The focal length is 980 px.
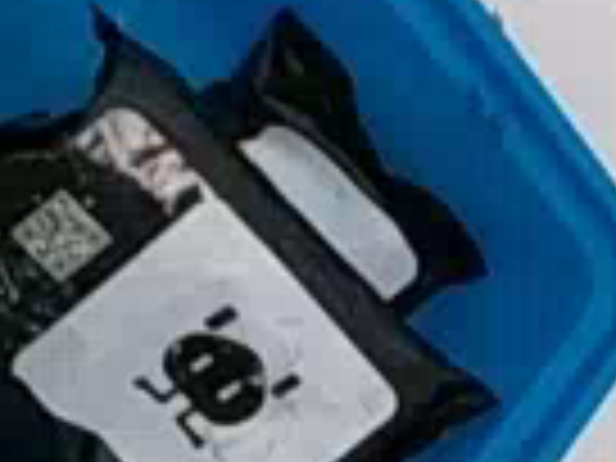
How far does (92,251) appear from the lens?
21.9 cm

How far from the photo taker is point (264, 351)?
22.7 centimetres

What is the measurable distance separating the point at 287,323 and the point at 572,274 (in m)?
0.077

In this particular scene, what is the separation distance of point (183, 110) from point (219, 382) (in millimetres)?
60

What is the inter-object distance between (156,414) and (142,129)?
62mm

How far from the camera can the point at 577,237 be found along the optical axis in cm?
24.4

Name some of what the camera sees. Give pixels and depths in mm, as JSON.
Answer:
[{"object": "black packet", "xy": [210, 373], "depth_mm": 227}]

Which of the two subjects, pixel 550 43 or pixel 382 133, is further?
pixel 550 43

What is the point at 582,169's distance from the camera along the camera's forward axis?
23.5cm

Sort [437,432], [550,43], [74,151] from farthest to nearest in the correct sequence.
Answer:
[550,43] > [437,432] > [74,151]

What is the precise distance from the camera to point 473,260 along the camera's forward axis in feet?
0.906

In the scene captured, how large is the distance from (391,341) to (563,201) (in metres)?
0.056

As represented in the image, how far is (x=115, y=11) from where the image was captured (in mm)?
276

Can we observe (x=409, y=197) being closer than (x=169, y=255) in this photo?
No

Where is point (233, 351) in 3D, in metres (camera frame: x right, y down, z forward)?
(-0.015, 0.027, 0.226)

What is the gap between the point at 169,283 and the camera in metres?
0.222

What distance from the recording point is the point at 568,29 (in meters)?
0.327

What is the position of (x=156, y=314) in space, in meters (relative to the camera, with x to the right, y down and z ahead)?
(-0.030, 0.018, 0.223)
